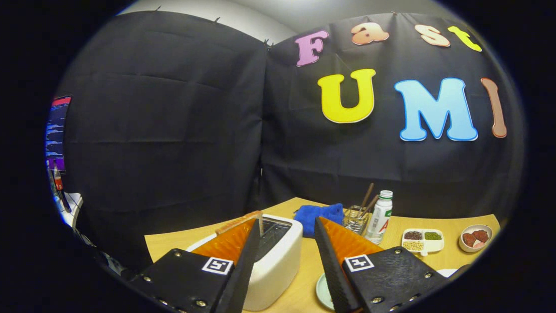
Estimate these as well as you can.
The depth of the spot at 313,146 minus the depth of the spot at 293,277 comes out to 23.3in.
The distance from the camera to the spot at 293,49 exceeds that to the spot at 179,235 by 22.9in.
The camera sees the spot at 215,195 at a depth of 37.1in.
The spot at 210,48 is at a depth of 31.8in.
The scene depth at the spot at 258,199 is 46.4in.
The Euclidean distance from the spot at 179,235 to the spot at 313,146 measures 30.2in.
